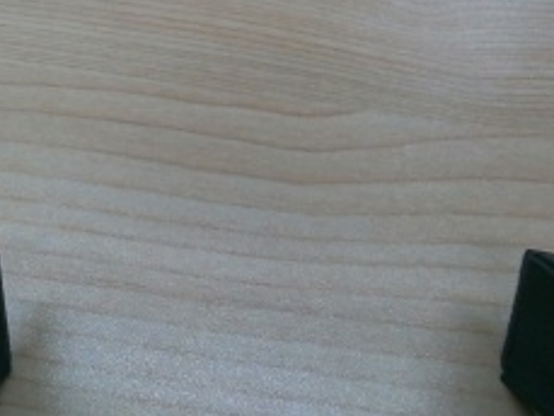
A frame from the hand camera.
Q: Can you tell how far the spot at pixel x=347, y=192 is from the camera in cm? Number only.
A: 11.7
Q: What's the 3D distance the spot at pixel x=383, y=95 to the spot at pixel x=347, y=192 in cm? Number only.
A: 3.0
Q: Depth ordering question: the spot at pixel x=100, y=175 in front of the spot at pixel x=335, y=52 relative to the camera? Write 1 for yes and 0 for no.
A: 1
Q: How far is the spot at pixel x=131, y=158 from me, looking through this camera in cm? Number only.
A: 11.5
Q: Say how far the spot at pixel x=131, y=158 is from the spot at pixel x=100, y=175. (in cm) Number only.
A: 0.8
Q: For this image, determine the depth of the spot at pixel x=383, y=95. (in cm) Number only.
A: 13.2
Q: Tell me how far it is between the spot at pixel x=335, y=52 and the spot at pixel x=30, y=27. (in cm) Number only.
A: 7.9
